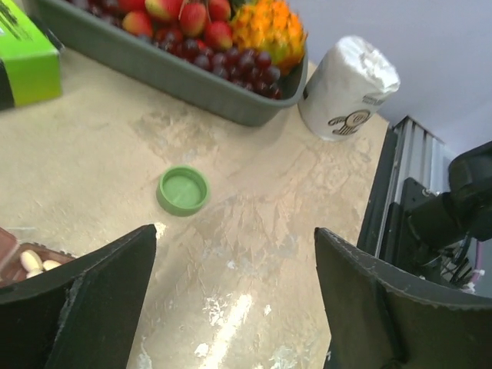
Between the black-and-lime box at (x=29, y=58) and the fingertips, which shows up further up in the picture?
the black-and-lime box at (x=29, y=58)
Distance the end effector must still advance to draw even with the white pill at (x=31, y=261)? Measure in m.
0.018m
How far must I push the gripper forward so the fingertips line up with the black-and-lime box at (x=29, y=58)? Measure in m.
0.169m
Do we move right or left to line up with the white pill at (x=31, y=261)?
left
